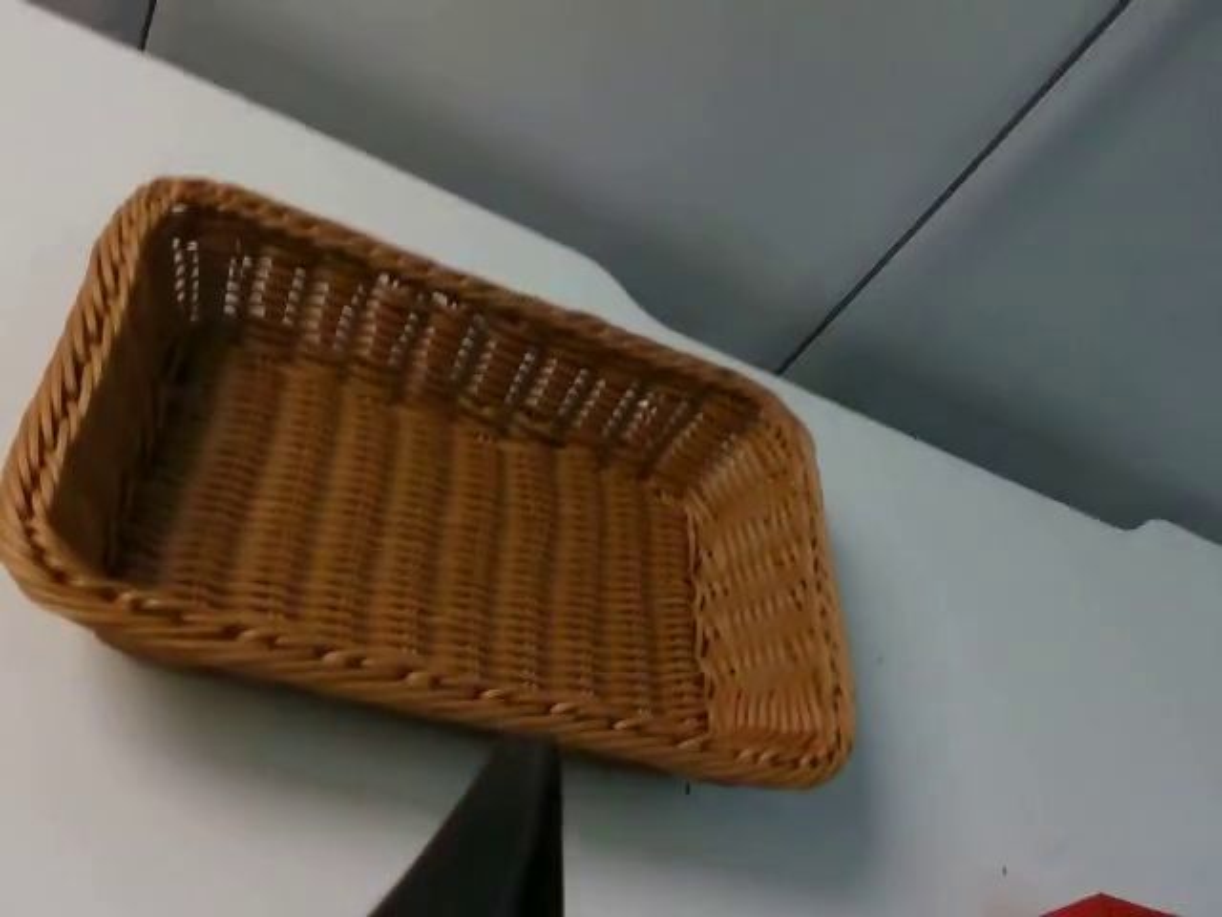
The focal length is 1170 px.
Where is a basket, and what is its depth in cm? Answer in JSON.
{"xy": [316, 459], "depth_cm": 47.4}
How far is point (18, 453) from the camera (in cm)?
34.9
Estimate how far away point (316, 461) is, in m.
0.473
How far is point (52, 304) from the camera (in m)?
0.462
